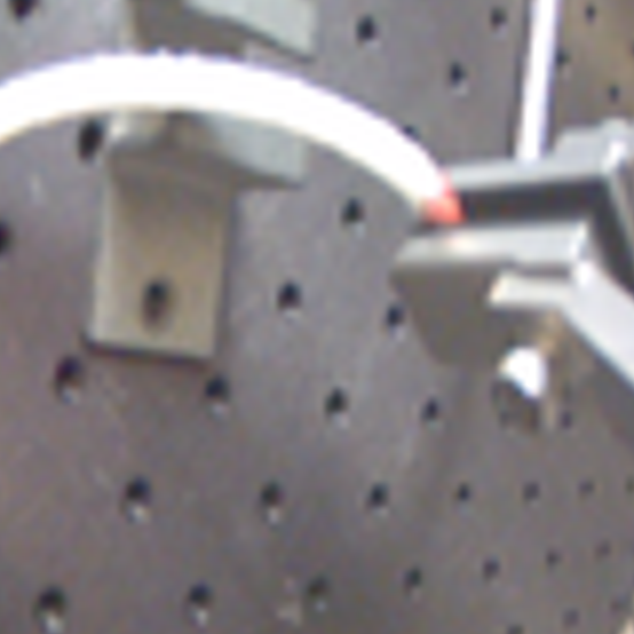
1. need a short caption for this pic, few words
White cable with red tip near grey fixtures
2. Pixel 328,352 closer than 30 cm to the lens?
yes
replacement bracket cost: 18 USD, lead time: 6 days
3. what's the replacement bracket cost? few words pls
18 USD
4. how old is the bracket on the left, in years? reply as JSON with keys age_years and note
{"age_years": null, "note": "can't tell the bracket's age from a photo"}
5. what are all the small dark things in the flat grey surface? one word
Holes
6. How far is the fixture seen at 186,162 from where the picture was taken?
15.2 cm
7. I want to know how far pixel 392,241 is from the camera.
21.1 cm
